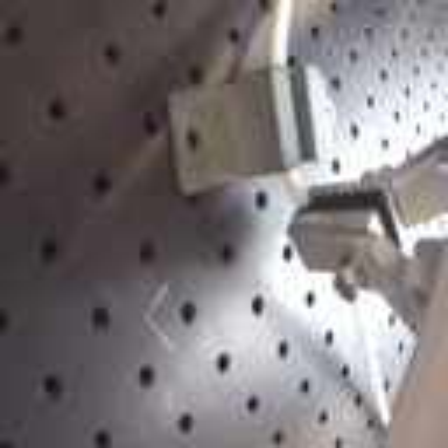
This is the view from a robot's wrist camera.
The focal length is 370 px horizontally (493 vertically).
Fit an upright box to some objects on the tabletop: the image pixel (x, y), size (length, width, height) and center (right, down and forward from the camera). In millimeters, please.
gray metal bracket: [271, 120]; [58, 29, 29]; [12, -28, 139] mm

